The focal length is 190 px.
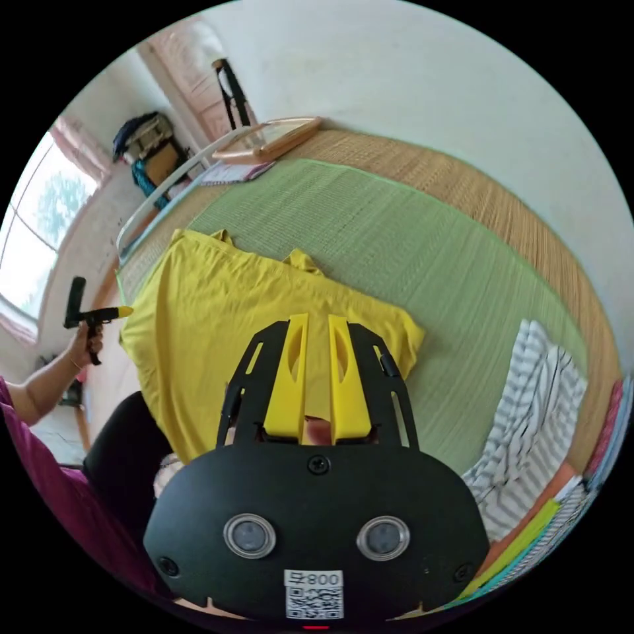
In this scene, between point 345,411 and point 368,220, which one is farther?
point 368,220

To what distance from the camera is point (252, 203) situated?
420 millimetres

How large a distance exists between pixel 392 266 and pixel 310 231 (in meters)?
0.17

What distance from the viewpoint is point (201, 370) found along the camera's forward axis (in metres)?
0.28

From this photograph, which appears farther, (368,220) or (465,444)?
(368,220)

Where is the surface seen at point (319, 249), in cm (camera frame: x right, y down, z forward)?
(0.0, -13.2, 32.8)

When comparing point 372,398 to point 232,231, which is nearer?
point 372,398

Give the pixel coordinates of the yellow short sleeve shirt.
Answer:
(264,323)

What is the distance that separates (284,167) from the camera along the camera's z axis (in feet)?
1.47

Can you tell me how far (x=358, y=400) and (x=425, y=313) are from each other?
0.25 m

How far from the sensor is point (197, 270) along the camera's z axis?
1.164 ft

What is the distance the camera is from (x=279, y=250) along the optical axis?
34.7 centimetres

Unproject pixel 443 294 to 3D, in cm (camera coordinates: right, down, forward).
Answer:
(20.2, -4.5, 26.2)

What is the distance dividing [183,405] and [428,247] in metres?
0.54

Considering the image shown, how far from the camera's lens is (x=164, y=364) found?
0.29 meters

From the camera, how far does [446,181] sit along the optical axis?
0.32 meters

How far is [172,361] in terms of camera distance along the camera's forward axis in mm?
295

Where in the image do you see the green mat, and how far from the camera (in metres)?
(409,264), 0.286 metres

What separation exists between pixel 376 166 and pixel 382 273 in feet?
1.13

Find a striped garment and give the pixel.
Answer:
[522,422]
